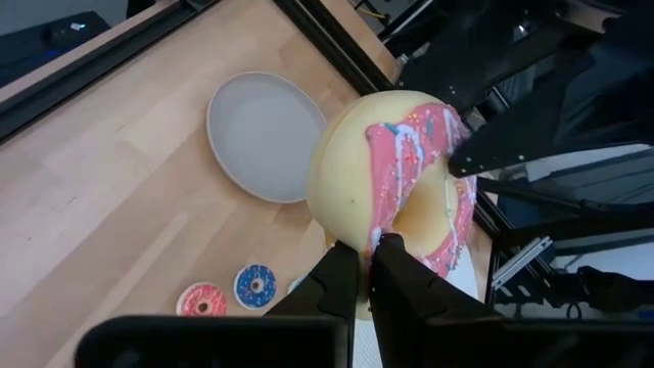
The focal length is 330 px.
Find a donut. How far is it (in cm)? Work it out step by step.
Location: (255, 284)
Edge pixels: (254, 264), (254, 309)
Span in the image = 309 - 264 = 45 px
Physical span ≈ 4.9 cm
Distance = focal length · physical span / span in the image = 330 · 4.9 / 45 = 35.9 cm
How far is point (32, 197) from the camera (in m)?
0.28
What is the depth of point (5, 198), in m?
0.27
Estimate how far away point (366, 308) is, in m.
0.09
